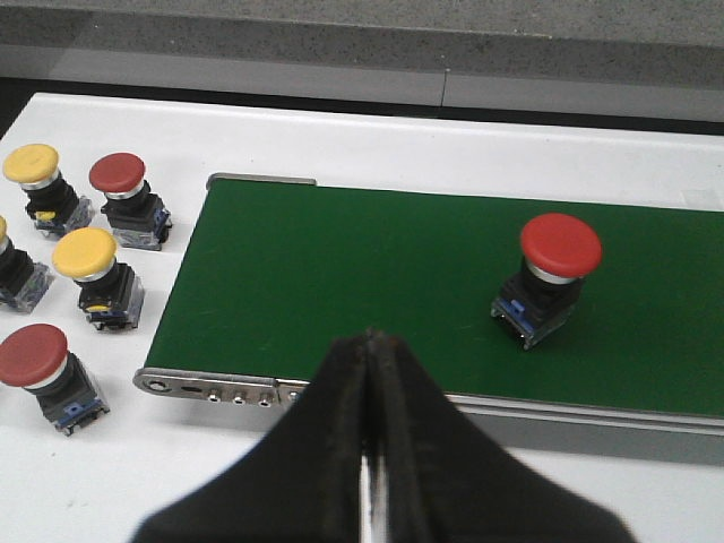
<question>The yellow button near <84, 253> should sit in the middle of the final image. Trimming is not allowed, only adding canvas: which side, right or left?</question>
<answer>Left</answer>
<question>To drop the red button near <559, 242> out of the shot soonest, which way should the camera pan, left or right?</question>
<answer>Left</answer>
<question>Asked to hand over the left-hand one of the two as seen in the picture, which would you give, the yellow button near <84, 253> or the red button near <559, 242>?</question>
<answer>The yellow button</answer>
